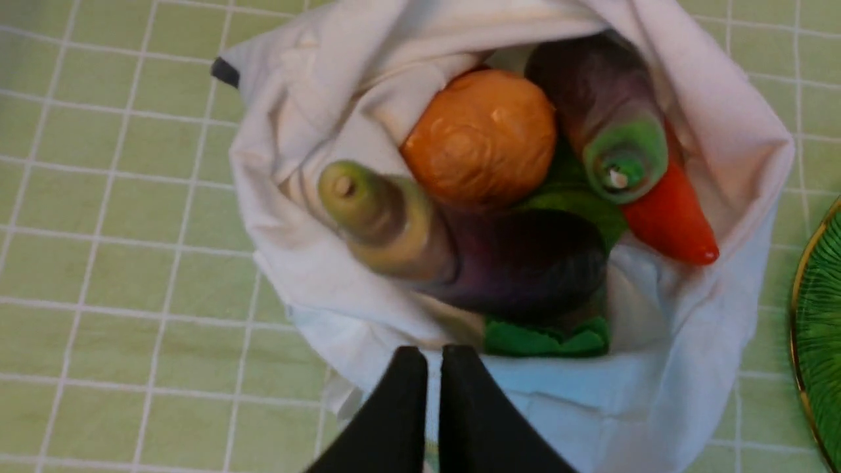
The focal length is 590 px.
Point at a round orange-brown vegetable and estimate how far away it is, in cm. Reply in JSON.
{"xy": [479, 135], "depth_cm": 23.9}
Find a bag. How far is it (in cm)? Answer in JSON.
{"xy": [689, 393], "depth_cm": 22.4}
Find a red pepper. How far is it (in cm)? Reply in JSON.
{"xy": [671, 217], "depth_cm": 21.2}
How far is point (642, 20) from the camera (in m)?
0.219
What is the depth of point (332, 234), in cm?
23.5
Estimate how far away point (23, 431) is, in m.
0.328
